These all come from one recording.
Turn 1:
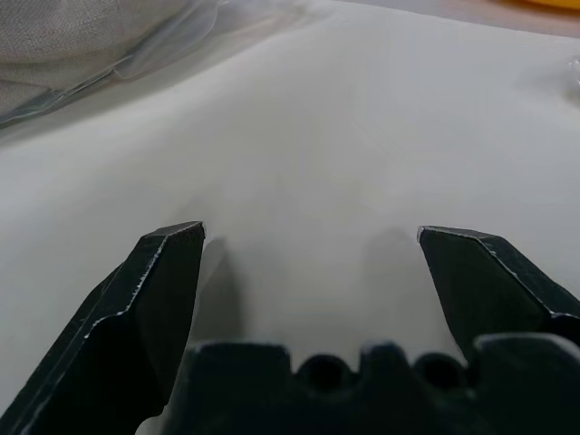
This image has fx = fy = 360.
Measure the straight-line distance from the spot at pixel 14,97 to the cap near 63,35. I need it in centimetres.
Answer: approx 3.6 centimeters
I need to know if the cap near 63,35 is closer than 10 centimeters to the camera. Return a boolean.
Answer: False
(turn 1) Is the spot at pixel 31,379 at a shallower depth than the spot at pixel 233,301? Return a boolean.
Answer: True
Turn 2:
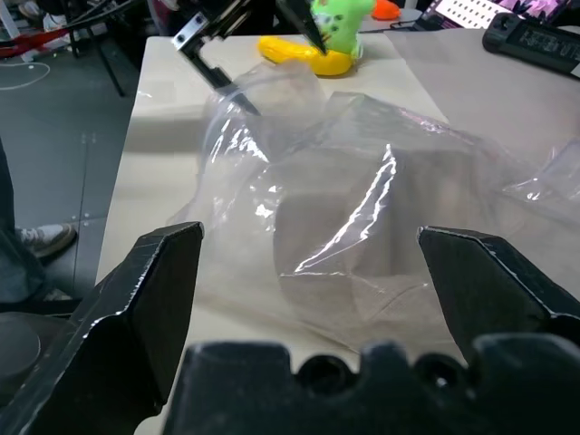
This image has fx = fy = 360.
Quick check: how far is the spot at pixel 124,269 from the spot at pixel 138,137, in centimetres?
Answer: Roughly 36.6 centimeters.
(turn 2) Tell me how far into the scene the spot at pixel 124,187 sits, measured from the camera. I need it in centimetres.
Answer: Its depth is about 33.8 centimeters.
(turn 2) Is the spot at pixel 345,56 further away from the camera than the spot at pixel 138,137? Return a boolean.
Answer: True
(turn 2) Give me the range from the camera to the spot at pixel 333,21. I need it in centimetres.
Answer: The depth is 48.1 centimeters.
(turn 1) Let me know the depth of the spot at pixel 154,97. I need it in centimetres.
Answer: I'd say 17.1 centimeters.
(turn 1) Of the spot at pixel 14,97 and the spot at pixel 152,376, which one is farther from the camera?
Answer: The more distant is the spot at pixel 14,97.
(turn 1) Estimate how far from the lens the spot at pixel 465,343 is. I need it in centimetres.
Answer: It's about 7.7 centimeters away.
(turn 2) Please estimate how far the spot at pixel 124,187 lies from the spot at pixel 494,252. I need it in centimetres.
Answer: 33.4 centimeters
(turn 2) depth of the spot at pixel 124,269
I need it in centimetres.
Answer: 6.4 centimeters or so.
